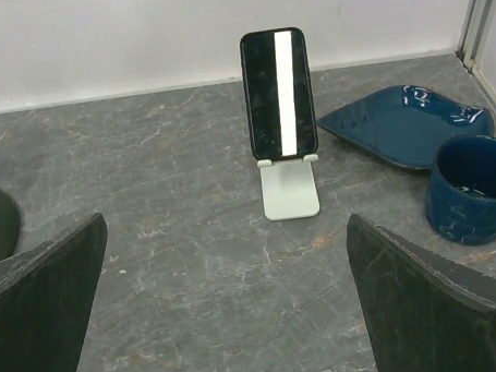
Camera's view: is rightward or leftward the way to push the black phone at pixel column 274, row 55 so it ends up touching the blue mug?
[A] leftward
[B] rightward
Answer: [B]
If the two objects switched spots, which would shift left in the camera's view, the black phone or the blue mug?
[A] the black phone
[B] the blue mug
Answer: [B]
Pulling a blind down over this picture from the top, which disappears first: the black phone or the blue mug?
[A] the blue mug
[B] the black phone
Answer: [B]
